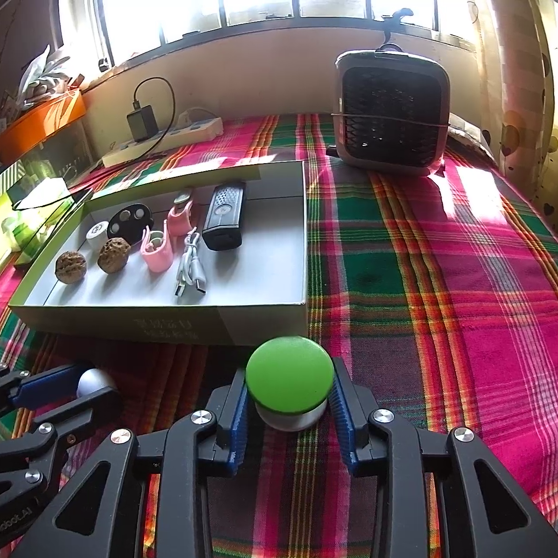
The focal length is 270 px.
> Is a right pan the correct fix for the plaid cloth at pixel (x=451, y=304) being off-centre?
yes
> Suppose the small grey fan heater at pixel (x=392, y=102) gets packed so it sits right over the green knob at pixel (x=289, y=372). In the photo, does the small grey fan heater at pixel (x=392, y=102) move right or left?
left
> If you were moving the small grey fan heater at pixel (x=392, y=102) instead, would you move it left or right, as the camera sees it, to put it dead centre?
left
